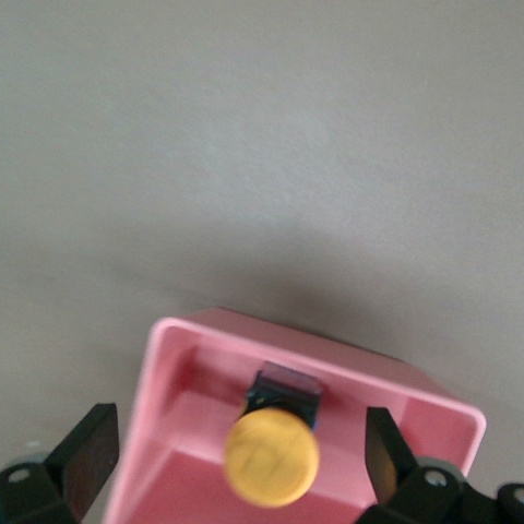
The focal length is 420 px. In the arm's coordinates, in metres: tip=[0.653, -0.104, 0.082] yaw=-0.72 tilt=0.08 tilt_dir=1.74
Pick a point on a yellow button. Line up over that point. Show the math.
Yellow button: at (271, 456)
Where the gripper would land: (260, 360)
Gap right in the picture ≈ 0.009 m
Gap up in the picture ≈ -0.018 m
Picture right, in the arm's axes = (cos(yaw), sin(yaw)) = (cos(-0.72), sin(-0.72)) = (0.752, -0.659)
Picture up, in the arm's axes = (-sin(yaw), cos(yaw)) = (0.659, 0.752)
Move = gap right × picture right + gap up × picture up = 0.009 × (0.752, -0.659) + (-0.018) × (0.659, 0.752) = (-0.005, -0.019) m
Target = tip + move = (0.653, -0.104) + (-0.005, -0.019) = (0.648, -0.123) m
Distance to move = √((-0.005)² + (-0.019)²) = 0.01965 m
Lined up before the move (within 0.02 m)? 0.01965 < 0.02, so yes
